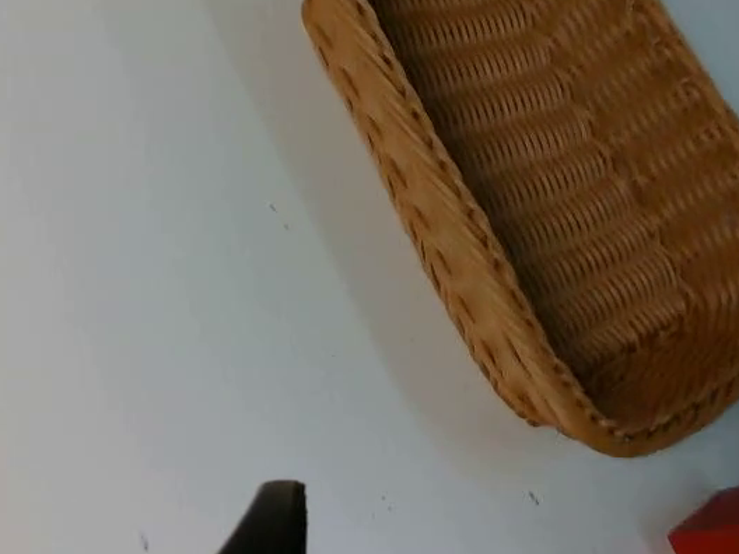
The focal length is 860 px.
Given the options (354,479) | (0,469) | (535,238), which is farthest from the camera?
(535,238)

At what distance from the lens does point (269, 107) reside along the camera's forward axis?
0.420 meters

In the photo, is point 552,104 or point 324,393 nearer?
point 324,393

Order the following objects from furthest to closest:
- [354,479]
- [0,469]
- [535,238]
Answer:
[535,238]
[354,479]
[0,469]

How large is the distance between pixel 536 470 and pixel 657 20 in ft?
0.810

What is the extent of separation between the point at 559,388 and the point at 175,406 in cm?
15.2

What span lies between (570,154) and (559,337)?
0.370 feet

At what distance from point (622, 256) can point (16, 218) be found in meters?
0.306

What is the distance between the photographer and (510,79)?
19.25 inches

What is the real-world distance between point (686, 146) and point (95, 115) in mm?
303

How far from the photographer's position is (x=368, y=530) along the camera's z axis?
352mm

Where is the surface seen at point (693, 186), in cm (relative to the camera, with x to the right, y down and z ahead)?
(17.3, -4.8, 46.8)

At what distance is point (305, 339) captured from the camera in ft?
1.233

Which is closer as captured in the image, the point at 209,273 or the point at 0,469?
the point at 0,469

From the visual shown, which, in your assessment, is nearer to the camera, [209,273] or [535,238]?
[209,273]

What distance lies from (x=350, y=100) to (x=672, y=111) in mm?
178

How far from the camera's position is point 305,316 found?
1.248 ft

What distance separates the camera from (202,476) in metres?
0.331

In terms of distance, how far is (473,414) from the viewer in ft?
1.307

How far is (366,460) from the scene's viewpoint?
1.196ft

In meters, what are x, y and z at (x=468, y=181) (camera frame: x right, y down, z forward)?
(0.051, -0.050, 0.449)

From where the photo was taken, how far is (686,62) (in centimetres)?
46.1

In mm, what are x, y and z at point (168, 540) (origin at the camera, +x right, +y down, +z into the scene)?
(-74, 98, 315)
